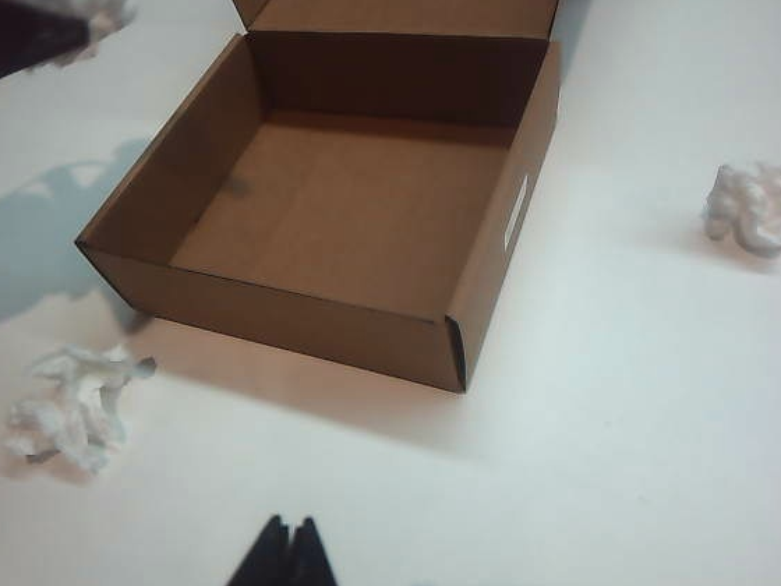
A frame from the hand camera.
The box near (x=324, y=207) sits 305 mm from the gripper's fingertips.
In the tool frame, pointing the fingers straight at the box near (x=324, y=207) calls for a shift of 15 mm to the left and 74 mm down.
